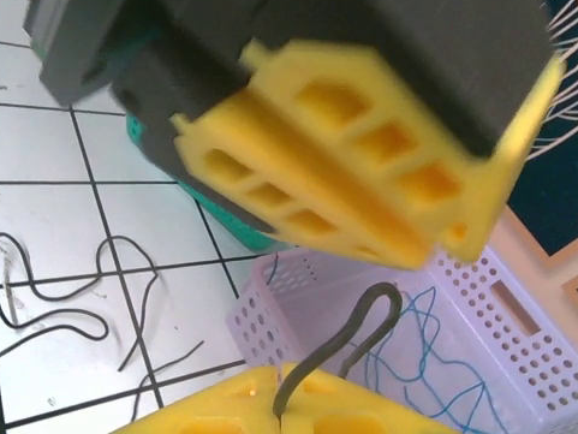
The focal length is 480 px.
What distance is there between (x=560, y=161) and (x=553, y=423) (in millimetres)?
284

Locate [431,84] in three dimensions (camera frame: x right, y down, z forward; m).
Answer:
(0.018, -0.017, 0.061)

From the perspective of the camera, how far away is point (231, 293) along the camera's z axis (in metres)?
0.434

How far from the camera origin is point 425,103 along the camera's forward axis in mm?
64

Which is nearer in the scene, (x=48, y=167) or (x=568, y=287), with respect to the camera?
(x=48, y=167)

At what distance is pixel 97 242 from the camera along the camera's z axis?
0.398 meters

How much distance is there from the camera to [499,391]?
1.729 ft

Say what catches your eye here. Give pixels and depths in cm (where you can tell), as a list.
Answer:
- thin black cable (349, 332)
- thin blue cable (429, 339)
- lilac perforated plastic basket (511, 321): 54.5 cm

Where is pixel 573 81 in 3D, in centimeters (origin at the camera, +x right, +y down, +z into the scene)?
(31.0, -14.8, 52.5)

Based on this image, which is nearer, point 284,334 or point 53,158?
point 284,334

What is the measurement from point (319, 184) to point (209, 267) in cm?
36.3

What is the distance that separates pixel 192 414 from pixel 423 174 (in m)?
0.054

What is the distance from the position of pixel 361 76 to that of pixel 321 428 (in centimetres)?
5.1

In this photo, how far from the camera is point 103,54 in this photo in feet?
0.273

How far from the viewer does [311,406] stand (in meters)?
0.073

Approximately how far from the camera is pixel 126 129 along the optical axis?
0.489 m

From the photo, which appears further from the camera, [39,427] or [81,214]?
[81,214]

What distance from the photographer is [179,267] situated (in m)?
0.424
